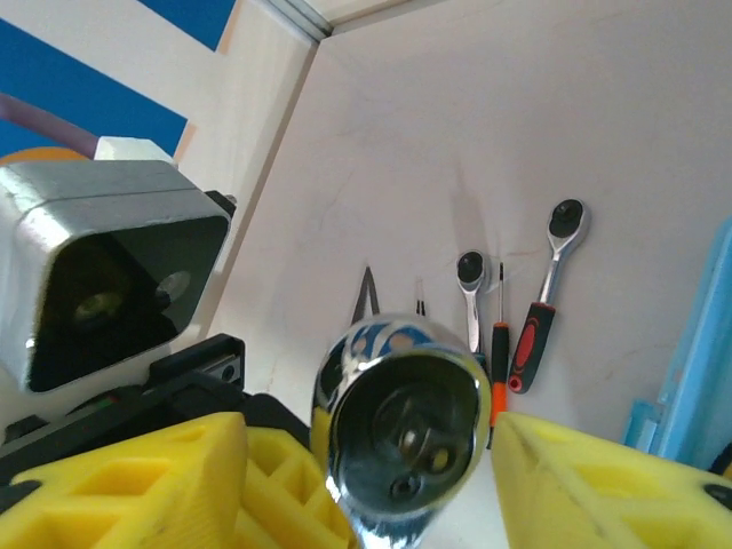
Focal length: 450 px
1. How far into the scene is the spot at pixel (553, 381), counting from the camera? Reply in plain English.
Close to 31.8 centimeters.
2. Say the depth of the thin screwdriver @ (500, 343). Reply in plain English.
It's about 34.5 centimeters away.
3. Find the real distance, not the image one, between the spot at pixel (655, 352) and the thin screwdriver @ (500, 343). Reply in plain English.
About 10.2 centimeters.
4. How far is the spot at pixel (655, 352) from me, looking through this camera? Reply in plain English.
Maybe 27.9 centimeters.
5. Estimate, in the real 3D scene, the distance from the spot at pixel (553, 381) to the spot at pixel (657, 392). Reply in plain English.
The distance is about 6.4 centimeters.
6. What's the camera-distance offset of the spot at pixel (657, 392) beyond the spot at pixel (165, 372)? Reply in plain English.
13.2 centimeters behind.
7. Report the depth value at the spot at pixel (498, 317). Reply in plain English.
The camera is 36.2 centimeters from the spot at pixel (498, 317).
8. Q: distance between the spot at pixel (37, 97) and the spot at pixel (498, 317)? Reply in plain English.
I'd say 59.2 centimeters.
